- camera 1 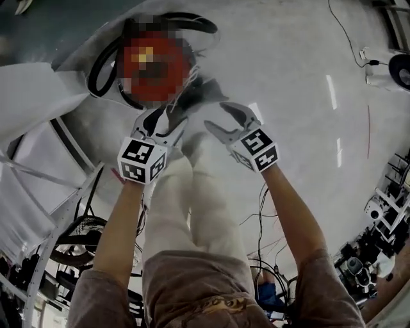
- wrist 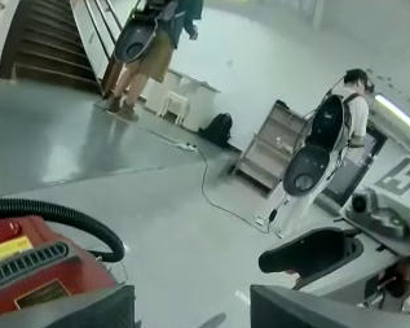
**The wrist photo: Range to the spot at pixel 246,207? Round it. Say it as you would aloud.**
two hundred seven centimetres

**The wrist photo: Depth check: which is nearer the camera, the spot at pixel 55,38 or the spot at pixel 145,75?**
the spot at pixel 145,75

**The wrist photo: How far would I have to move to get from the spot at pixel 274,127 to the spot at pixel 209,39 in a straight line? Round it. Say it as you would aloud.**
one hundred ninety-six centimetres

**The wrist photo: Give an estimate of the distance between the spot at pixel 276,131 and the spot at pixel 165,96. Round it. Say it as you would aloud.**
one hundred eighty-two centimetres

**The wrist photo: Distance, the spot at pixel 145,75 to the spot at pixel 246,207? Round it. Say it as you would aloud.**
one hundred sixty-seven centimetres

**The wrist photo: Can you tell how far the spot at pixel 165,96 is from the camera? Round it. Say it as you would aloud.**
three hundred eight centimetres

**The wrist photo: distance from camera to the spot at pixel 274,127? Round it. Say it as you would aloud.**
two hundred ninety-four centimetres

